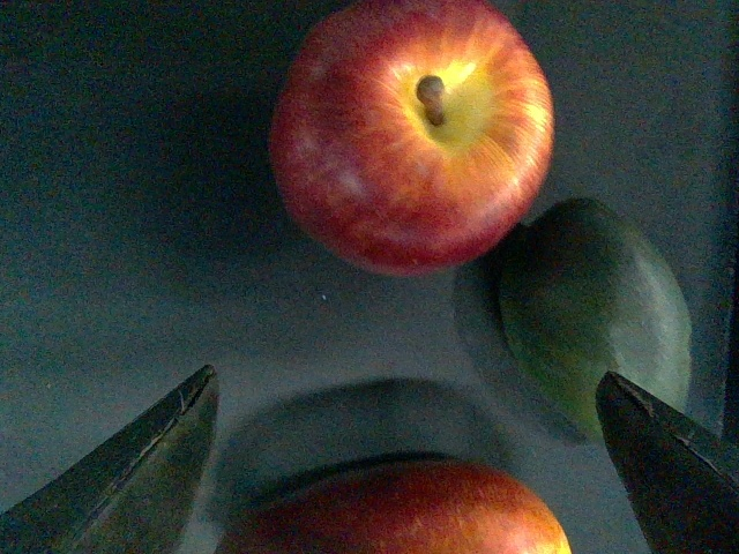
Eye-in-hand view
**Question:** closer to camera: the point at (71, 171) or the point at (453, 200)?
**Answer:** point at (453, 200)

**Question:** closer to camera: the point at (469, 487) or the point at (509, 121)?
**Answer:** point at (509, 121)

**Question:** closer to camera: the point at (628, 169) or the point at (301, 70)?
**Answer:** point at (301, 70)

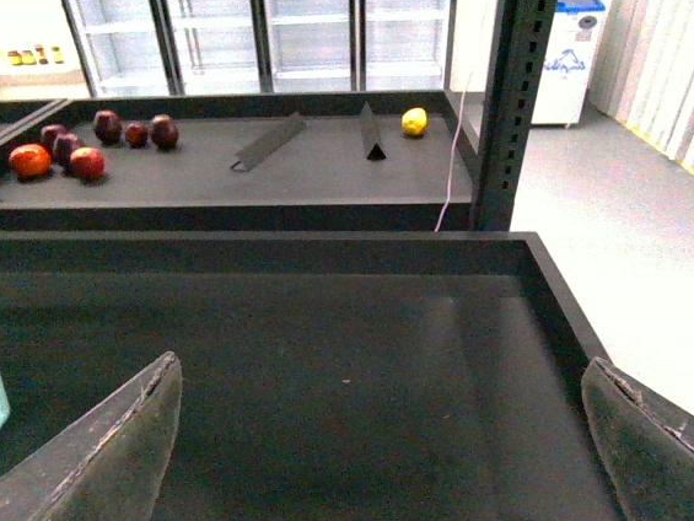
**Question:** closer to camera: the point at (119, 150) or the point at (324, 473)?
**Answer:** point at (324, 473)

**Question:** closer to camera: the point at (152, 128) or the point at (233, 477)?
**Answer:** point at (233, 477)

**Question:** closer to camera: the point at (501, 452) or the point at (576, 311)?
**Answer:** point at (501, 452)

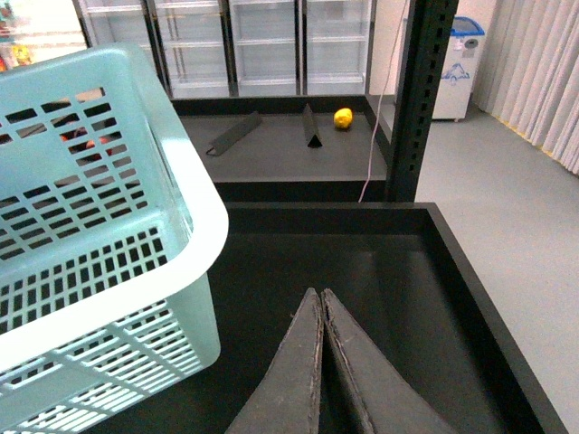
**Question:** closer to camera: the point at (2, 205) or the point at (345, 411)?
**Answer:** point at (345, 411)

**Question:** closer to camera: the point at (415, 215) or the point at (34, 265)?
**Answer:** point at (34, 265)

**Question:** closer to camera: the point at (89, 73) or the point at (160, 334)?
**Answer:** point at (160, 334)

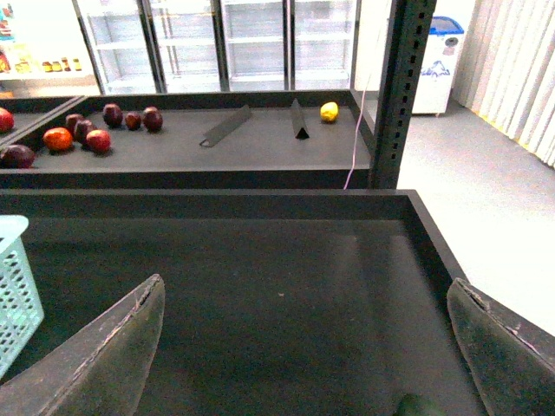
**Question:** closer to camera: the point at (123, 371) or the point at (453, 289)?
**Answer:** point at (123, 371)

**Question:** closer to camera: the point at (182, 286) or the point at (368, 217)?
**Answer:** point at (182, 286)

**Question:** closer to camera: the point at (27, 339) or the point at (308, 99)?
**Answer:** point at (27, 339)

